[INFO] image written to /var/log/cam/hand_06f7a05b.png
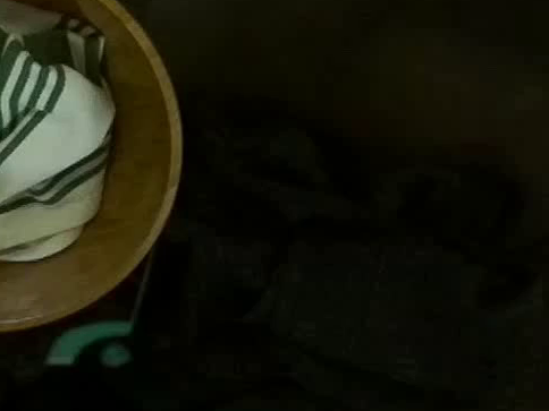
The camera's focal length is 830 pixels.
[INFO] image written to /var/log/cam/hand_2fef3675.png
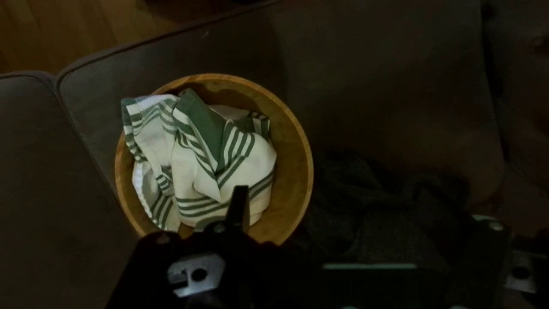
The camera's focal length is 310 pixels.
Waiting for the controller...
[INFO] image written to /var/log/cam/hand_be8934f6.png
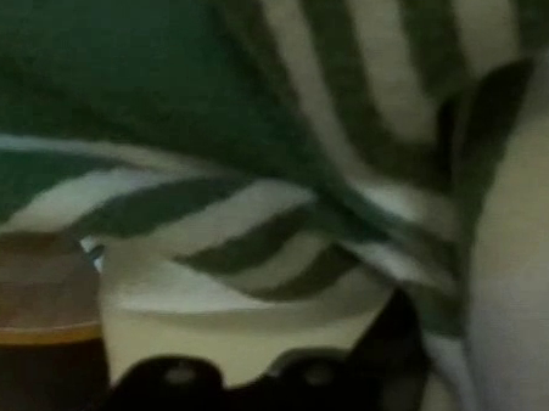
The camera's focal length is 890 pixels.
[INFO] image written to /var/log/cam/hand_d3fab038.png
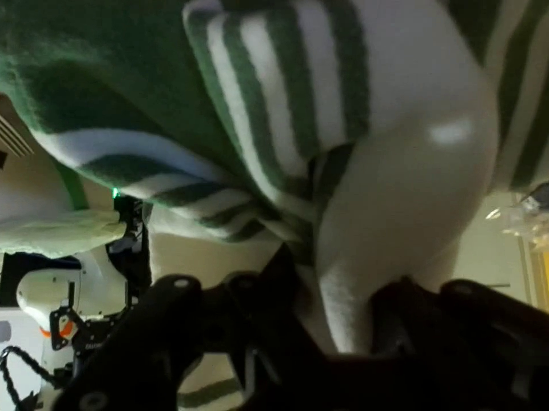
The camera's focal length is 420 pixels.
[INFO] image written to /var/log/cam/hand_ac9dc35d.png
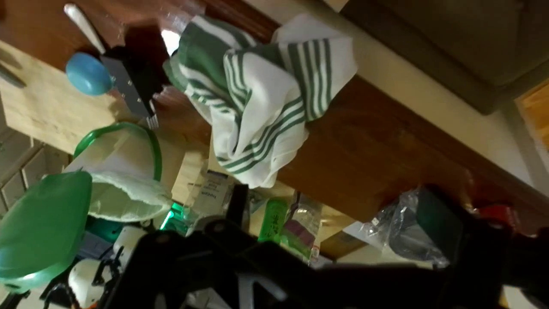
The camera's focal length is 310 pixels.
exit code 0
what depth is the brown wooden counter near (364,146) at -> The brown wooden counter near (364,146) sits about 517 mm away.
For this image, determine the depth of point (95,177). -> Close to 601 mm.
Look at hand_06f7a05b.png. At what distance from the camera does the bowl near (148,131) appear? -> I'd say 648 mm.
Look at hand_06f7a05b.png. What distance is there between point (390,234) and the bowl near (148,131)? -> Just about 221 mm.
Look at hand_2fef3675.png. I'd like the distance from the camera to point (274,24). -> Approximately 555 mm.
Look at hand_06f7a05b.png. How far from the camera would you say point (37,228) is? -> 671 mm.
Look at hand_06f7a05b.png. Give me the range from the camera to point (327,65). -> Close to 775 mm.
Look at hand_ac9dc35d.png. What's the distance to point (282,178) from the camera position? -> The depth is 624 mm.
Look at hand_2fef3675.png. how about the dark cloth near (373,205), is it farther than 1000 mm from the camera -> No.
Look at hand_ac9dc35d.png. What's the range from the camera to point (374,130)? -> Depth: 489 mm.
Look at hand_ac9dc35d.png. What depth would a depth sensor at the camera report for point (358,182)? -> Estimated at 585 mm.
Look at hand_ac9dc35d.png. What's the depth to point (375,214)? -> Roughly 649 mm from the viewpoint.
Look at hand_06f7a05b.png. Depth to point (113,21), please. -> Depth: 585 mm.
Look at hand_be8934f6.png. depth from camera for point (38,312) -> Maybe 399 mm.
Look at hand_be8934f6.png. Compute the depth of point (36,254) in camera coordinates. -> The camera is 421 mm from point (36,254).
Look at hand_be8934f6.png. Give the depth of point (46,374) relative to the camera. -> I'd say 540 mm.
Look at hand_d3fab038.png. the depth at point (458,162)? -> 113 mm or so.
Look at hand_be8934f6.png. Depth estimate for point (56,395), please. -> Somewhere near 547 mm.
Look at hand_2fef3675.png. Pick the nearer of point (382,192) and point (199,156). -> Closer: point (199,156)
